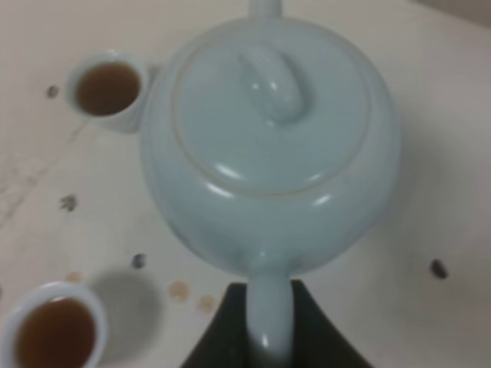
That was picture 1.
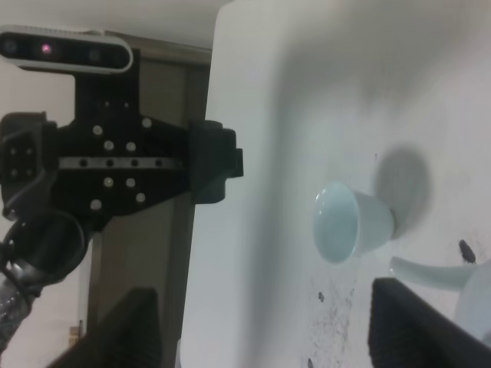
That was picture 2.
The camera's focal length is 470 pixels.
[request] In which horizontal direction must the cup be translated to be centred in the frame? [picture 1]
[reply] right
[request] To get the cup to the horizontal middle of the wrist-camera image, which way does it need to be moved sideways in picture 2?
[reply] left
